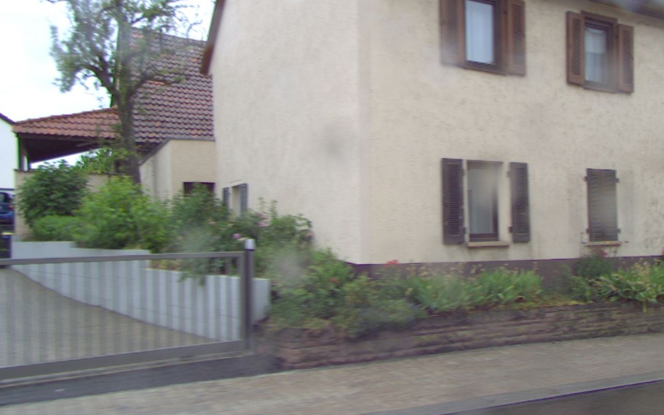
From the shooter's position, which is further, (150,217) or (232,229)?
(150,217)

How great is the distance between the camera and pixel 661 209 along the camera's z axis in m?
11.4

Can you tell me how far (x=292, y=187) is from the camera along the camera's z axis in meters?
10.3

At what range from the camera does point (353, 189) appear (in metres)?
8.37

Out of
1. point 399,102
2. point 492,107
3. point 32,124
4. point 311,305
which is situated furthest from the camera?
point 32,124

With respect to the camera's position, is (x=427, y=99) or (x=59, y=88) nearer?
(x=427, y=99)

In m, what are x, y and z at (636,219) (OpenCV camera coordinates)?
(5.80, 0.21, 11.04)

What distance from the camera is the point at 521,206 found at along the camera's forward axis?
9.68 metres

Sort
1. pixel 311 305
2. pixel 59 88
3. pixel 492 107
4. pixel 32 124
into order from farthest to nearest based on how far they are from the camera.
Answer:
pixel 32 124, pixel 59 88, pixel 492 107, pixel 311 305

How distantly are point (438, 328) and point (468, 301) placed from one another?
0.78 meters

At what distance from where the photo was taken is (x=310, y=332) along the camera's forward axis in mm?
6981

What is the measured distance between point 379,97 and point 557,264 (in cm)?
399

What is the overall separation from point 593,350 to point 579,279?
1.69 meters

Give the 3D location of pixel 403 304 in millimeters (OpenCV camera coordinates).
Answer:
(942, 1229, 7663)

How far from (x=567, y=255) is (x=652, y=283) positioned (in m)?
1.47

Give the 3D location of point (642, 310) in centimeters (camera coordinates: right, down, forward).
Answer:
(524, 167, 968)

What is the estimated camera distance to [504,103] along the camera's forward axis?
9.70 metres

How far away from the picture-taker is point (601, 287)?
9426mm

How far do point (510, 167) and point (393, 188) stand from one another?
237cm

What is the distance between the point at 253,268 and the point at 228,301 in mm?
584

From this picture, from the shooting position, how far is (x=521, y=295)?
28.5 feet

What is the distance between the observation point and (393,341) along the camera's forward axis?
7483 mm

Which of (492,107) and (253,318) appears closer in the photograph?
(253,318)
